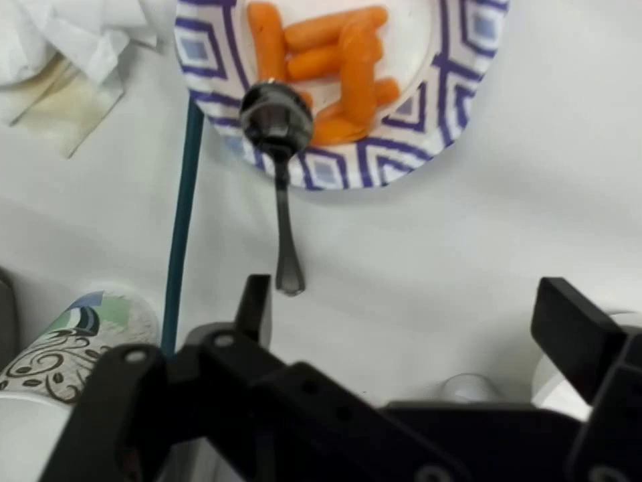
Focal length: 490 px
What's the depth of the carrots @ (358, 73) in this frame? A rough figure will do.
24 cm

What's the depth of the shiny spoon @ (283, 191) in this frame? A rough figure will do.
27 cm

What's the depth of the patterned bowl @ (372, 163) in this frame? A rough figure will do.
26 cm

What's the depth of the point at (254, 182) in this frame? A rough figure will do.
30 cm

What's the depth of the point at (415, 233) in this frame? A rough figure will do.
31 cm

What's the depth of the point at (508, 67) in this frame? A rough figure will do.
26 cm

